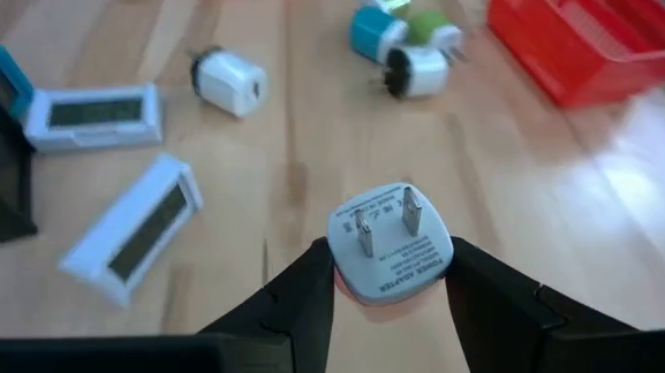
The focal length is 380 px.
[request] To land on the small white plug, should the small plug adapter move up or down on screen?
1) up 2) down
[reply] 1) up
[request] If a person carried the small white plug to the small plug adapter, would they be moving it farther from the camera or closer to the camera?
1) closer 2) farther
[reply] 1) closer
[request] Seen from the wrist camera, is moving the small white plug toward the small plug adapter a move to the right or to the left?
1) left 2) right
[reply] 2) right
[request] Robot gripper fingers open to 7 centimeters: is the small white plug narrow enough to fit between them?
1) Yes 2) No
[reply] 1) Yes
